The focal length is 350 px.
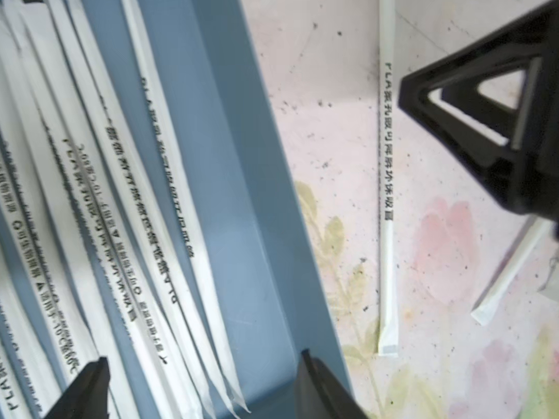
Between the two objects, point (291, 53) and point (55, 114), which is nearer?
point (55, 114)

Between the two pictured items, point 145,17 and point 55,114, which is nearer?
point 55,114

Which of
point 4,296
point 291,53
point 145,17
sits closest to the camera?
point 4,296

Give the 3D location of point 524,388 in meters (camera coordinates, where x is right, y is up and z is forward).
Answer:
(0.166, -0.117, 0.294)

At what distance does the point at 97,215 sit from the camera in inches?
6.12

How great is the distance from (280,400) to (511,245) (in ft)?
0.625

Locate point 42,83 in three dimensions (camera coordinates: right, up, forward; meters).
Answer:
(-0.110, 0.055, 0.140)

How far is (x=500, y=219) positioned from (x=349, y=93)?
0.139m

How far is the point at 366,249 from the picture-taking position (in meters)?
0.232

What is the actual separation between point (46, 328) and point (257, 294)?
0.362 feet

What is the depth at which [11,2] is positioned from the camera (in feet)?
0.429

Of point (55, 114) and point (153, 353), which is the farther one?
point (153, 353)

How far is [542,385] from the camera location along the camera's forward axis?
0.301 meters

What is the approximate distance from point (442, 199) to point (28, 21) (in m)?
0.258

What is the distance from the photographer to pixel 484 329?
276 millimetres

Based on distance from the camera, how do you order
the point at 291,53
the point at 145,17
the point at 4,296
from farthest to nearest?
the point at 291,53, the point at 145,17, the point at 4,296

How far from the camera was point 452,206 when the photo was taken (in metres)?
0.257

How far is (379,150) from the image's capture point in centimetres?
23.1

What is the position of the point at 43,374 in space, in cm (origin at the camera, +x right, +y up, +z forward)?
(-11.2, -7.4, 15.0)

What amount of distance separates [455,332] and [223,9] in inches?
9.45

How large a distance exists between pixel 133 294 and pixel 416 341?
183 mm

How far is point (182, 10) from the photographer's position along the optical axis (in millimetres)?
172

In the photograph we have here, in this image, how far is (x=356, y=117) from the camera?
0.223 metres
